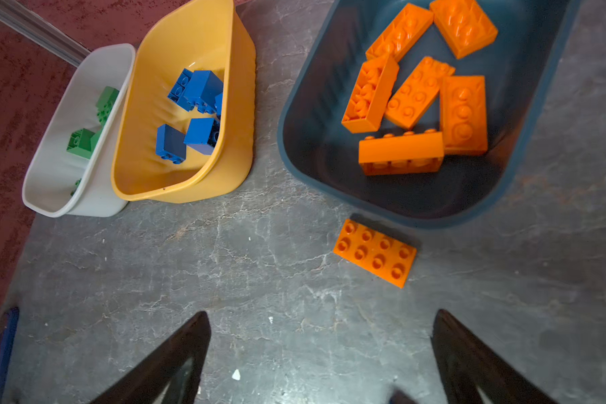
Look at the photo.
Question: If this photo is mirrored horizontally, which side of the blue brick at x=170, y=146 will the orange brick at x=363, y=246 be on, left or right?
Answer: Left

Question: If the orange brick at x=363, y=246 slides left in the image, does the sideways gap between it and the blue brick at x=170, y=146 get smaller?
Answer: Yes

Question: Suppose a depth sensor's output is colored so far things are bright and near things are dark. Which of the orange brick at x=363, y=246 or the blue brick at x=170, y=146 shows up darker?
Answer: The orange brick

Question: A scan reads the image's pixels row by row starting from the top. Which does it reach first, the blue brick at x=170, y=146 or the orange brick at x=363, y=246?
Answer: The blue brick

